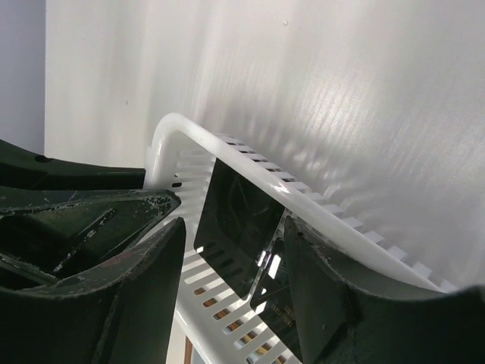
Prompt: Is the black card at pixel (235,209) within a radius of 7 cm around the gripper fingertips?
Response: yep

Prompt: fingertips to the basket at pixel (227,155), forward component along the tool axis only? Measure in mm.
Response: 11

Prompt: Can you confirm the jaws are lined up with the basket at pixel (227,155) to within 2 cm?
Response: nope

